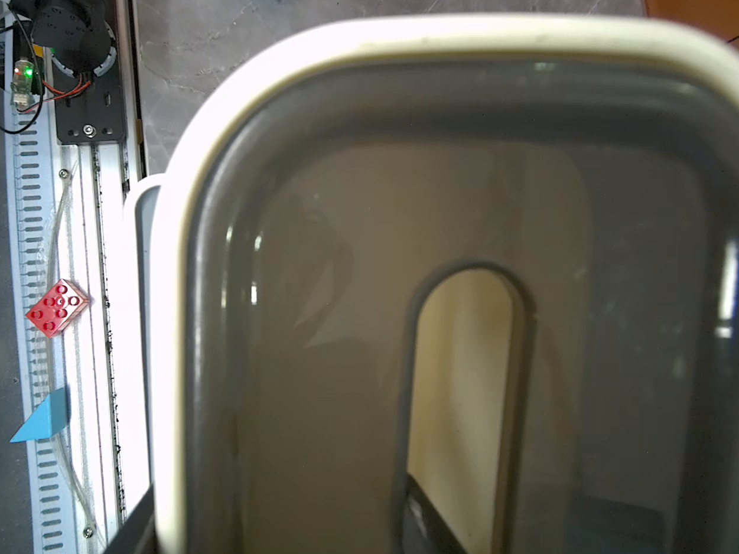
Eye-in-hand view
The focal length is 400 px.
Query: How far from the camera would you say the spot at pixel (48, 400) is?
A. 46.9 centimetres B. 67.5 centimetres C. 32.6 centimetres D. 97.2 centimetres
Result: C
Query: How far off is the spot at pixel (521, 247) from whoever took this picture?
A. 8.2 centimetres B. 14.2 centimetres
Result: A
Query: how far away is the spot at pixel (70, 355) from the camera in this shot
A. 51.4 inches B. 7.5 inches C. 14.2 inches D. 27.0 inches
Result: C
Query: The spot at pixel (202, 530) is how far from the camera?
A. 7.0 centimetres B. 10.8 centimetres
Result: A
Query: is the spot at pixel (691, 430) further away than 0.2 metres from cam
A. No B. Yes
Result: A
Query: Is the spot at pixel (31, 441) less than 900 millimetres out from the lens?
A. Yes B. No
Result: A
